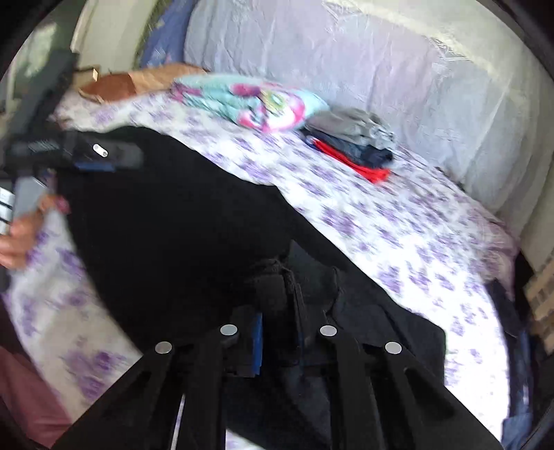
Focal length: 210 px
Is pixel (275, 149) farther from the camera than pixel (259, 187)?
yep
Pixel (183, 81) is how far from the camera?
about 52.3 cm
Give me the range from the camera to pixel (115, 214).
about 17.8 cm
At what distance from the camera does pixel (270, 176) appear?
about 35.7 cm
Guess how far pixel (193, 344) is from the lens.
about 6.9 cm
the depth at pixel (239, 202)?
about 25.6 cm
